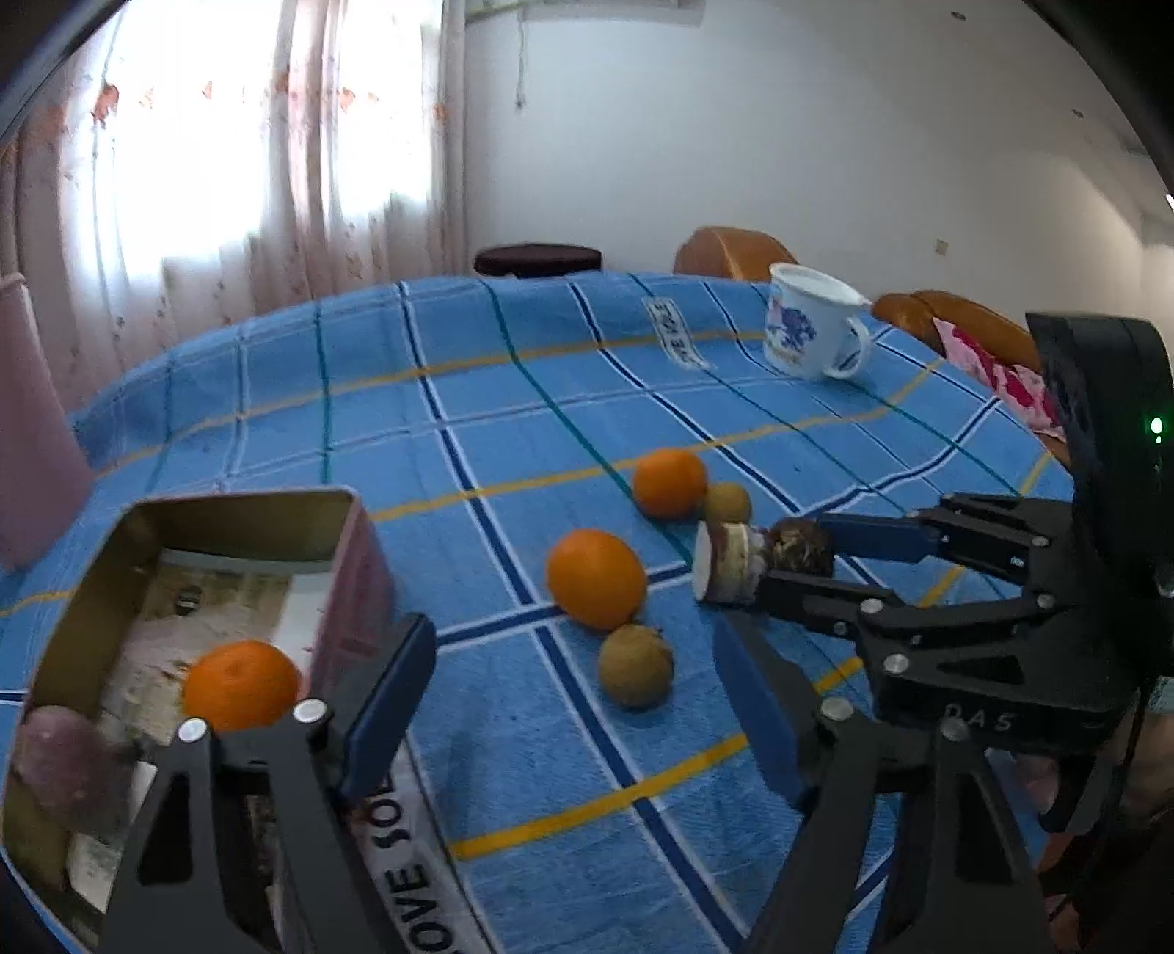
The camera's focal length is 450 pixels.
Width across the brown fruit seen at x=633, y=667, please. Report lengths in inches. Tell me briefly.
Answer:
About 1.0 in, judging by the image.
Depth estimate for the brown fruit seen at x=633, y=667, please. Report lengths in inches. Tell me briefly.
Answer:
I'd estimate 5.4 in.
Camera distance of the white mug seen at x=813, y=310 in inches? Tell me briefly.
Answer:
The camera is 13.1 in from the white mug seen at x=813, y=310.
